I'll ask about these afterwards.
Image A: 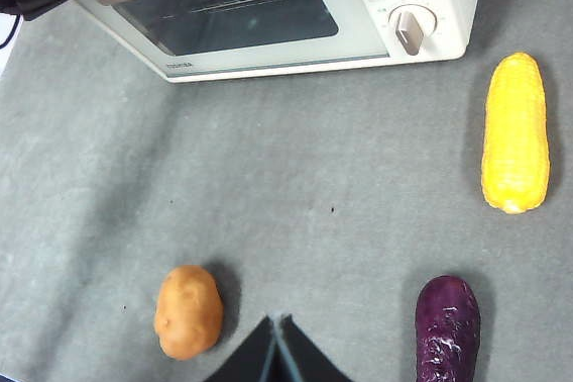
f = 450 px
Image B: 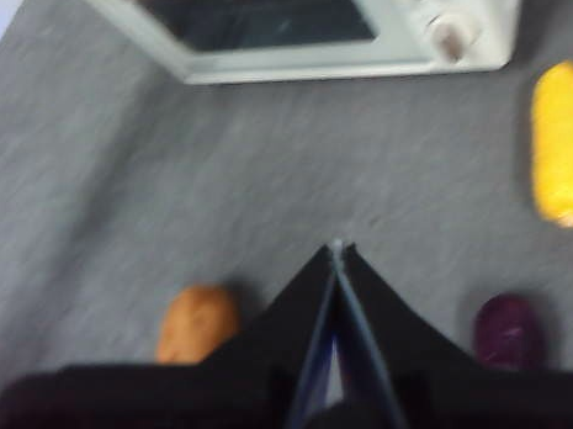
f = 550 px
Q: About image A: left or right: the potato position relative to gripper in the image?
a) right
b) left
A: b)
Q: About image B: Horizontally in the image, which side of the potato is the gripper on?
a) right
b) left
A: a)
